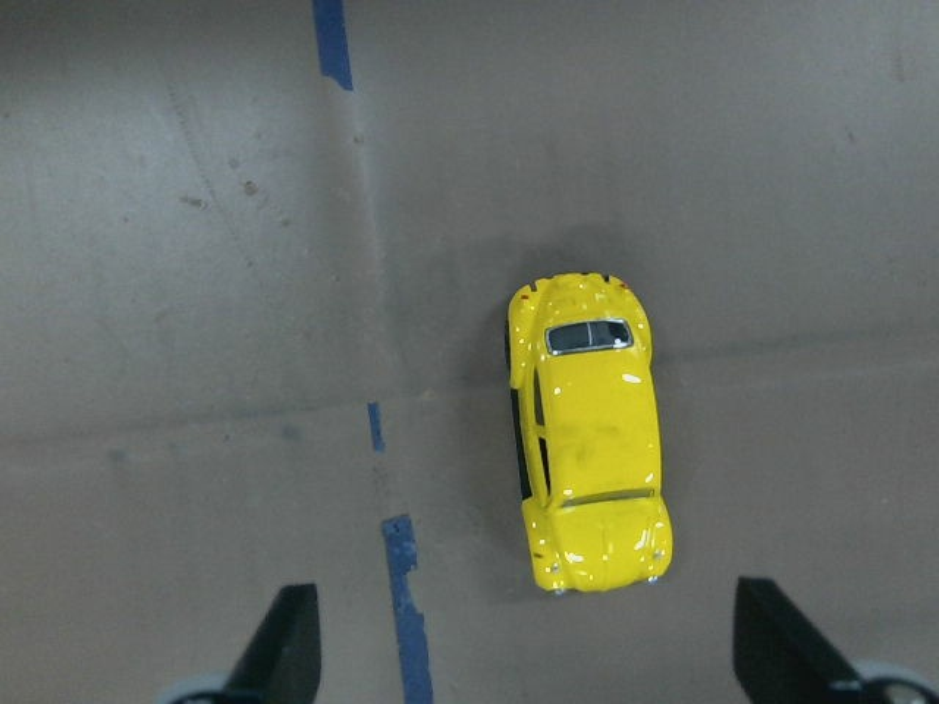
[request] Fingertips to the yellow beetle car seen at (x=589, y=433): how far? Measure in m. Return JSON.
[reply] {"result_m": 0.059}
